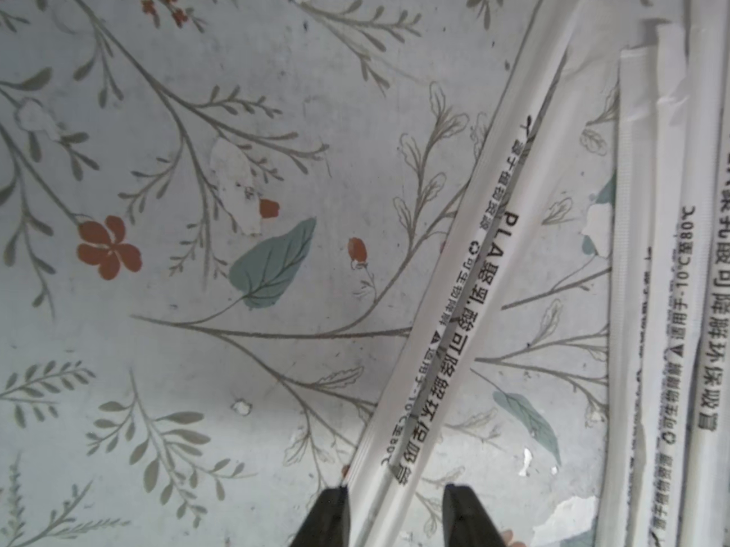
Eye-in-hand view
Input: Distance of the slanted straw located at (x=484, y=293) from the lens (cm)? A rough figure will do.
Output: 12 cm from the camera.
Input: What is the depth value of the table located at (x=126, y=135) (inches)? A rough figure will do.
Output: Depth: 5 in.
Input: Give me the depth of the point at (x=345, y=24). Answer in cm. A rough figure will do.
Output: About 11 cm from the camera.
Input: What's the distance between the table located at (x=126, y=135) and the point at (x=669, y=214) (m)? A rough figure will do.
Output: Straight line: 0.16 m.
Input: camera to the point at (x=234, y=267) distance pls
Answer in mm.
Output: 120 mm from the camera.
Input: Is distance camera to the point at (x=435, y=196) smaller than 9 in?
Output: Yes
